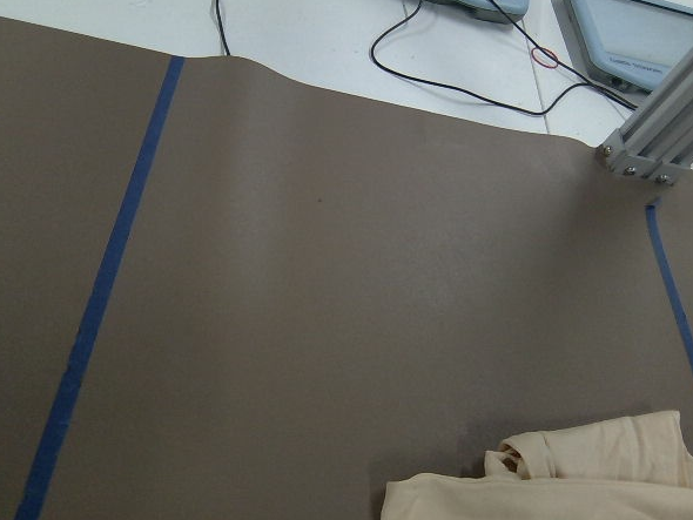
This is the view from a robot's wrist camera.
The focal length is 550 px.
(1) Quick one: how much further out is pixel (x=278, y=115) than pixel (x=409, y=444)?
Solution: 11.0 cm
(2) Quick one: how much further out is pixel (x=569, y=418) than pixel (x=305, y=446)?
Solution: 4.9 cm
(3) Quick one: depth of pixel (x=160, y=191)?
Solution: 35.1 cm
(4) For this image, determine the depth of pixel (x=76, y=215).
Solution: 32.8 cm
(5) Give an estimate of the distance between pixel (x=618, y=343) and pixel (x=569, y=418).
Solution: 7.6 cm
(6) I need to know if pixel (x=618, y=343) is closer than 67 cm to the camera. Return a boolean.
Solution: True
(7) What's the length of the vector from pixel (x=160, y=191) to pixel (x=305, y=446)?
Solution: 18.4 cm
